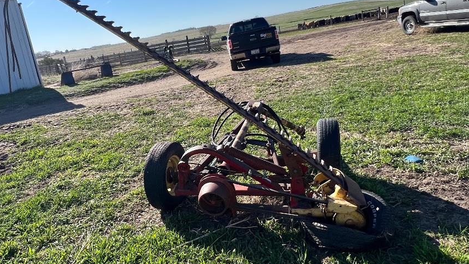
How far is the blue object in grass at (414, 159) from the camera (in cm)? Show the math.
Edges: (404, 159), (422, 159)
True size ≈ 20.5 cm
Apparent size = 422 − 404 = 18 px
Focal length ≈ 310 px
Depth = focal length × true size / apparent size = 310 × 20.5 / 18 = 353.1 cm
